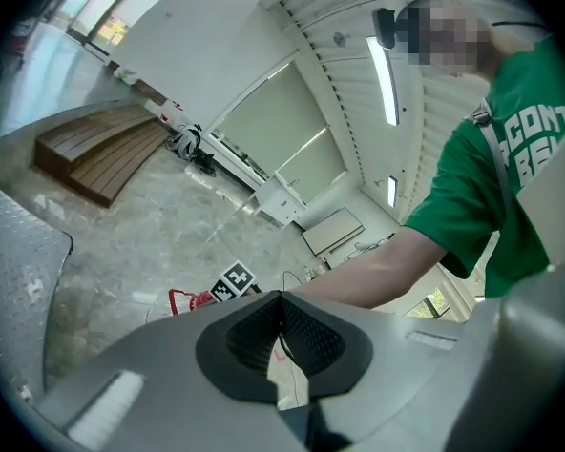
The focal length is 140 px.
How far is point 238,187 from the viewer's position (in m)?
2.889

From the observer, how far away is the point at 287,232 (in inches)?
147.47

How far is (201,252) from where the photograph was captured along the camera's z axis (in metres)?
1.103

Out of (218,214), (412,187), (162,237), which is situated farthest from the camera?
(412,187)

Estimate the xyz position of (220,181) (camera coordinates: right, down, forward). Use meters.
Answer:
(-1.087, -0.786, 2.374)

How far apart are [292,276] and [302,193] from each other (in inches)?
114.71

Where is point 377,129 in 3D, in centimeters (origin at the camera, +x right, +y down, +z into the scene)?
(188.8, -191.4, 224.4)

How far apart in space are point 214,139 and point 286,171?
194.3cm

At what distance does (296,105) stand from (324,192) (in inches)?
111.90

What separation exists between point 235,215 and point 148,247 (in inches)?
52.51

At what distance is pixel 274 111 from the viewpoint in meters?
2.473

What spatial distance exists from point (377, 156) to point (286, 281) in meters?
3.498

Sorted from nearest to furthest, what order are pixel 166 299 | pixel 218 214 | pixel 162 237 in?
pixel 166 299
pixel 162 237
pixel 218 214

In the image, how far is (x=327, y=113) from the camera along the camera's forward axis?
2748 mm

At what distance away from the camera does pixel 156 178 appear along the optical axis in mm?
1123

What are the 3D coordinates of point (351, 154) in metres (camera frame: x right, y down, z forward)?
(2.080, -2.159, 3.835)

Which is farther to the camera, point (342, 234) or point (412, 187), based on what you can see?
point (342, 234)

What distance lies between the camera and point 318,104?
2599mm

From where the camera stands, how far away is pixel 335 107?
2634 millimetres

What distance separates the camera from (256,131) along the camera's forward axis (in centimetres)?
265.6

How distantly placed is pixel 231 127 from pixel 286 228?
9.071ft

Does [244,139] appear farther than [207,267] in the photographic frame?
Yes

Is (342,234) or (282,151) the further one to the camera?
(342,234)
